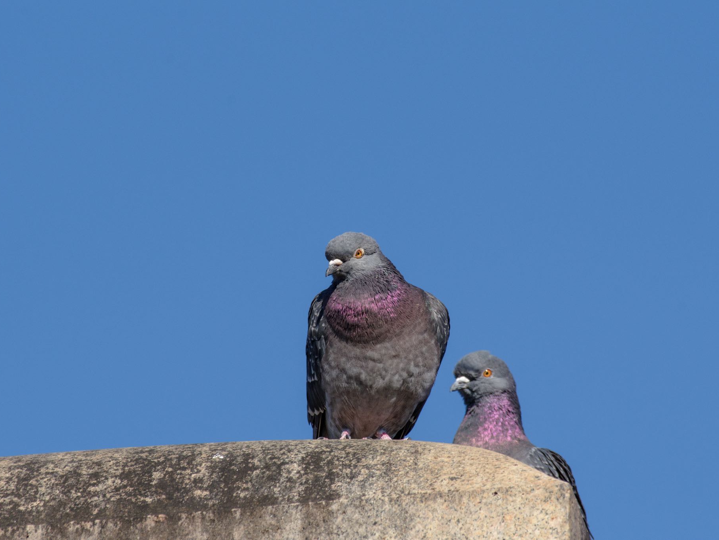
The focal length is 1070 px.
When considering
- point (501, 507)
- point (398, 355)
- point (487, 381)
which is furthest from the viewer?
point (487, 381)

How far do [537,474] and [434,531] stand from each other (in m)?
0.62

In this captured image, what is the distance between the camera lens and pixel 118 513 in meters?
5.78

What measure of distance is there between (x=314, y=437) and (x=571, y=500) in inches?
300

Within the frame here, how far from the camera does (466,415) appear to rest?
13.7 m

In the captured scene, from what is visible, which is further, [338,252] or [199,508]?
[338,252]

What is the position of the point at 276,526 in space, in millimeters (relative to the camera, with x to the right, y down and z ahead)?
(-440, 1356, 5645)

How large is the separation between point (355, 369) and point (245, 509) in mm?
5661

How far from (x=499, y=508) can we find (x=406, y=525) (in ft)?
1.61

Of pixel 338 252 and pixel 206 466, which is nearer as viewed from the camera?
pixel 206 466

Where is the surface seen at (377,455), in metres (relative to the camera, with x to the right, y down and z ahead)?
(0.10, 1.03, 5.95)

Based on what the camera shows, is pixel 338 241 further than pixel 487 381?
No

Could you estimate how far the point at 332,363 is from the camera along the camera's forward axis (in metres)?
11.5

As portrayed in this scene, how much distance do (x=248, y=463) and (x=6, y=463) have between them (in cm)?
147

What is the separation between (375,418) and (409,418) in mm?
446

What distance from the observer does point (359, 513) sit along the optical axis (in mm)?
5613

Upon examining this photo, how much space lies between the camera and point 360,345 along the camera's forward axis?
444 inches

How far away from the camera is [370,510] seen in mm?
5617

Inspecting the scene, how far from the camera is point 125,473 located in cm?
603

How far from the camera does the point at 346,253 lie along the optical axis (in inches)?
447

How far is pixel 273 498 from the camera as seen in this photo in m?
5.74

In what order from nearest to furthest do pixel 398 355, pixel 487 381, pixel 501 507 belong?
pixel 501 507 → pixel 398 355 → pixel 487 381

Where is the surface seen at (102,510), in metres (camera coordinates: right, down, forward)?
(-1.40, 1.31, 5.82)
